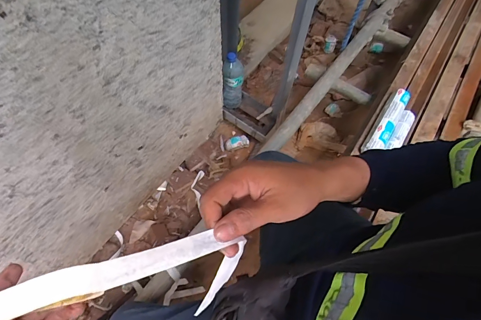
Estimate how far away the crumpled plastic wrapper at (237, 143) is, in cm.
121.2
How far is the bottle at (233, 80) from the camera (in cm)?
114.8
